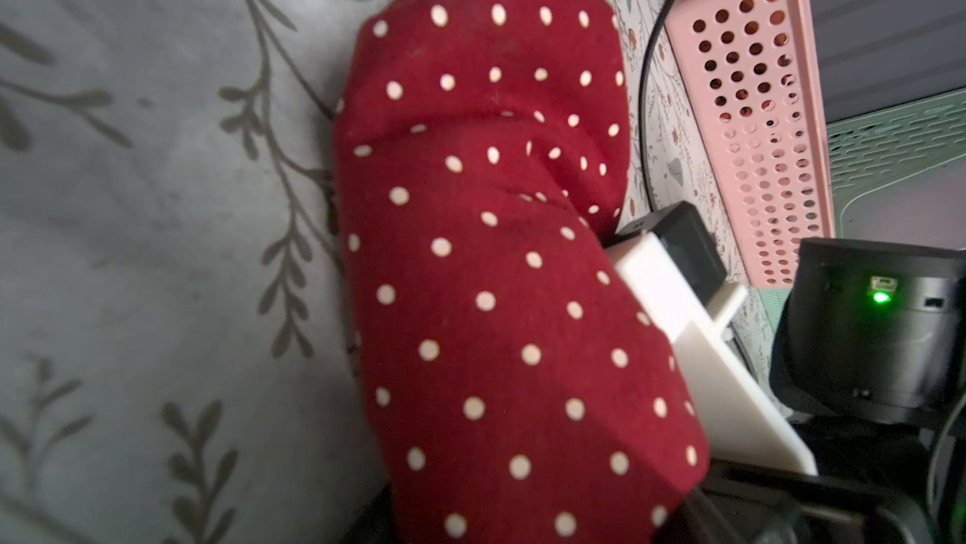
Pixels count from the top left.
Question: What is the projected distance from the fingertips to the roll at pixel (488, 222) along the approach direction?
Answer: Depth-wise, along the approach, the roll at pixel (488, 222) lies in front of the fingers by 11 millimetres.

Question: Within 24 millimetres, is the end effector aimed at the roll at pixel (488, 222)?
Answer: no

